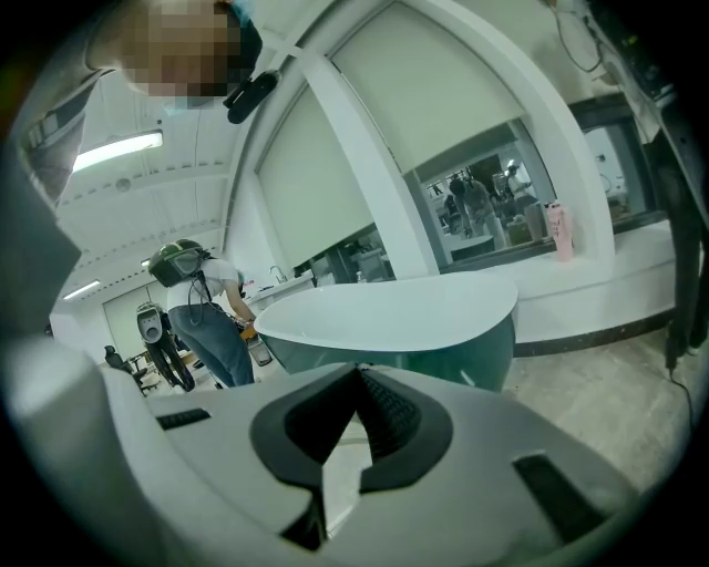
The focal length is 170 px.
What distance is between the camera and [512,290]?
0.362 meters

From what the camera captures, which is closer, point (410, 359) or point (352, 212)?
point (410, 359)

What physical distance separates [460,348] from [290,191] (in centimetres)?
193.0

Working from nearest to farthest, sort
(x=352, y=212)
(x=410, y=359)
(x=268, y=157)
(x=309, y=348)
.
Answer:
(x=410, y=359) < (x=309, y=348) < (x=352, y=212) < (x=268, y=157)

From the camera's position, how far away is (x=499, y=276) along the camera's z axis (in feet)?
1.556

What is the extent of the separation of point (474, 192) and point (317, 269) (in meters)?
1.842

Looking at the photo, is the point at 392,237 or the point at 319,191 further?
the point at 319,191

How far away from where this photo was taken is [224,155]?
1683 mm

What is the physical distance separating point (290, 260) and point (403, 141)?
1.753 m

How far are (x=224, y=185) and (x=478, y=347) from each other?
3.744 meters

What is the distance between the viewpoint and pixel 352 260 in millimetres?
1810

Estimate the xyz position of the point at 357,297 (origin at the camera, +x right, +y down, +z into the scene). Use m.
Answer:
(0.012, 0.103, 1.111)

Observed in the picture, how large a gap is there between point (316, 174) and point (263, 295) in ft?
3.621

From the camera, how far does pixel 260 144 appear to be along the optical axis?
5.170 ft

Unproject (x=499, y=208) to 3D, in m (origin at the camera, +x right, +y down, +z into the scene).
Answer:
(0.871, -0.445, 0.787)

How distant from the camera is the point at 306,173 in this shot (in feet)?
4.477

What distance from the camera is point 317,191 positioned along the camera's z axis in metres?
1.352

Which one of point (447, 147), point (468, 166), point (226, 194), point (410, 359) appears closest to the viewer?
point (410, 359)

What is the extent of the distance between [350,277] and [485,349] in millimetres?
1522

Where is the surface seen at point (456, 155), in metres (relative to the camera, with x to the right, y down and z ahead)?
(0.589, -0.735, 0.750)

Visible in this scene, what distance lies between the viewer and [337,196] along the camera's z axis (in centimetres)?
123.6

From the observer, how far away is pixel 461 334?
0.308 m

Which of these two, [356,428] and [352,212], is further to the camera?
[352,212]
